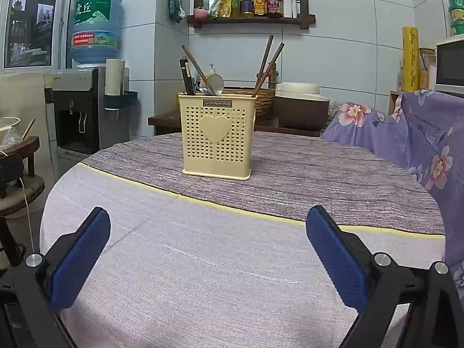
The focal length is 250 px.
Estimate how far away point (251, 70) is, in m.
1.406
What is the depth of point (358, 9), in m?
1.093
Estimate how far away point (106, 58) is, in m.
1.102
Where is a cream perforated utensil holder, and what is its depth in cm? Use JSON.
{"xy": [217, 126], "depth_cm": 43.8}
